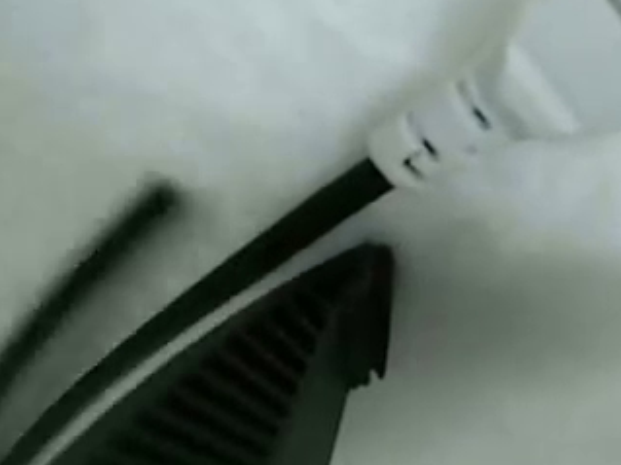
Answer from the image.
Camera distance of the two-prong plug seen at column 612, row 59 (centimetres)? Maybe 8.7 centimetres.
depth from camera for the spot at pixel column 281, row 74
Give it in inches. About 4.1 inches.
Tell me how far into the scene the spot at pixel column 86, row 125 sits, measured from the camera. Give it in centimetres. I'd estimate 11.2 centimetres.
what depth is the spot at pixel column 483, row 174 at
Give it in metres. Estimated at 0.108 metres.
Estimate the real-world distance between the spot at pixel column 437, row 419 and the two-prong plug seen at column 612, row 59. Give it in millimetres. My estimate is 66 millimetres.
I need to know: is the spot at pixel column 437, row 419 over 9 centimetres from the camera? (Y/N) Y
